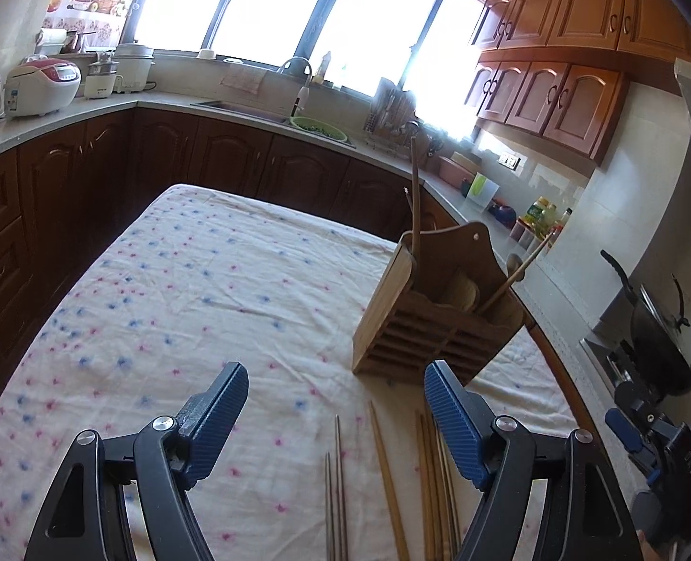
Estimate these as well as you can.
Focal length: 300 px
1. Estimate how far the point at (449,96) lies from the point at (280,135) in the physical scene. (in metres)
Best guess: 1.324 m.
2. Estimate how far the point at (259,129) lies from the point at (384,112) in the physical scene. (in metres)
Best guess: 0.699 m.
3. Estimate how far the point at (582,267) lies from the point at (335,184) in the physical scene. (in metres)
Best guess: 1.068 m.
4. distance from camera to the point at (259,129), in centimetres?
The depth is 111.1 cm.
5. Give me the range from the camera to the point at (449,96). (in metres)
Roughly 1.683 m.
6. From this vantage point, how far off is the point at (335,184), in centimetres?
It's roughly 129.6 cm from the lens.
